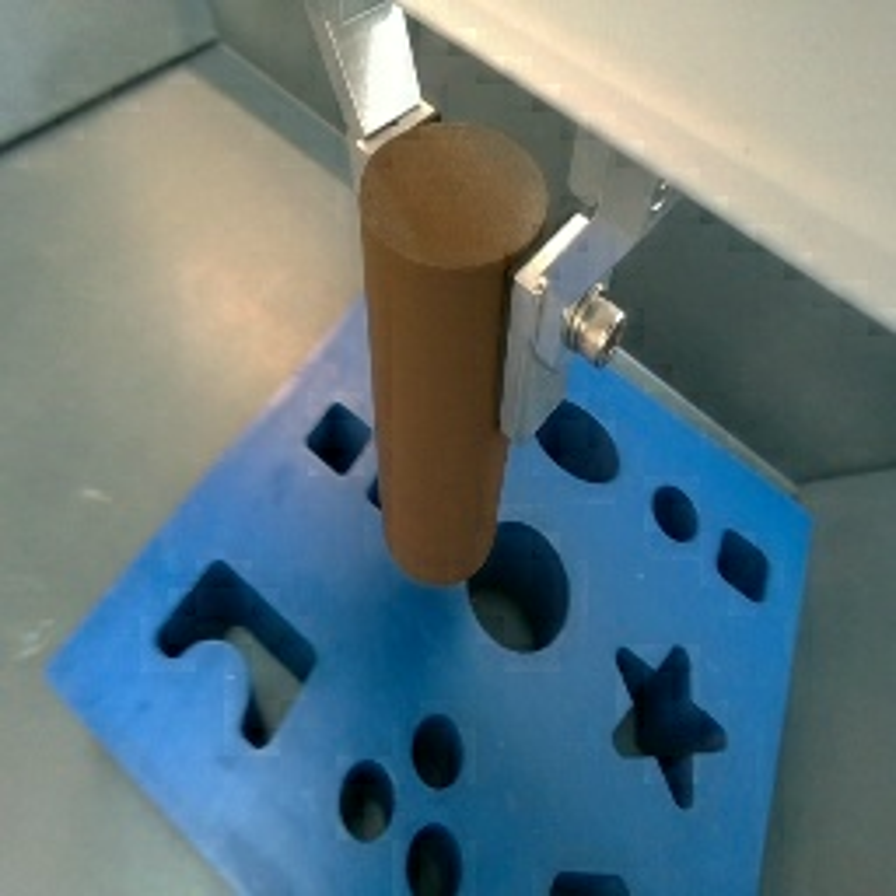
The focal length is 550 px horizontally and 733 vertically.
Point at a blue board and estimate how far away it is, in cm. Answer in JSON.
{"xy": [600, 712], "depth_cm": 20.2}
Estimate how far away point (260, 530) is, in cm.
21.3
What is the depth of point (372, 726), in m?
0.19
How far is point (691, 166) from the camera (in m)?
0.07
